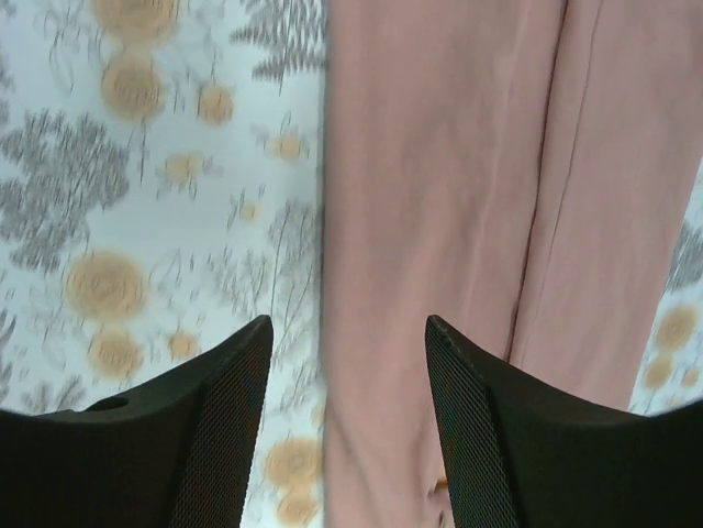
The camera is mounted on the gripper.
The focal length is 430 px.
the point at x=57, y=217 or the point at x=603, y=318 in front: the point at x=57, y=217
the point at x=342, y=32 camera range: 0.222 meters
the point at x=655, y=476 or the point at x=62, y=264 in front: the point at x=655, y=476
